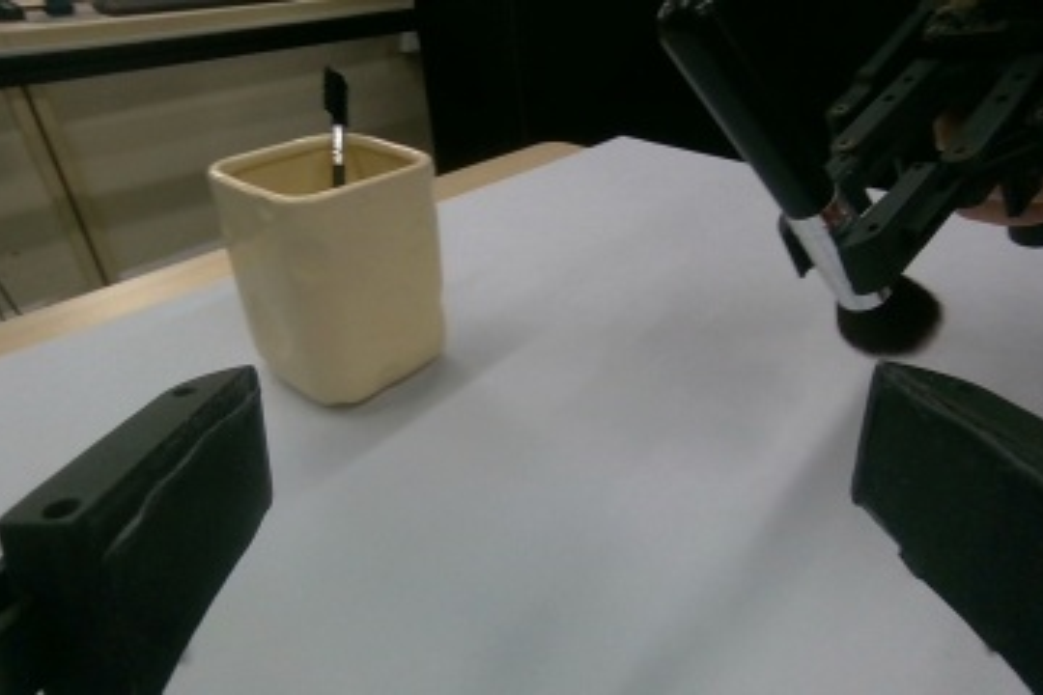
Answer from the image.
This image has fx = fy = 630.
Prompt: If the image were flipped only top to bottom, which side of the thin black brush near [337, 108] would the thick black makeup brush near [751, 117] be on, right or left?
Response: Right

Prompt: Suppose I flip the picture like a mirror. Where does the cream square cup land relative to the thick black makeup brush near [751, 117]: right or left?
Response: Right

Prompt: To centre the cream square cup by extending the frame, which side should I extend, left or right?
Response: Left

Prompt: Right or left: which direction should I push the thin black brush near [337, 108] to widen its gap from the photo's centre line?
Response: Left

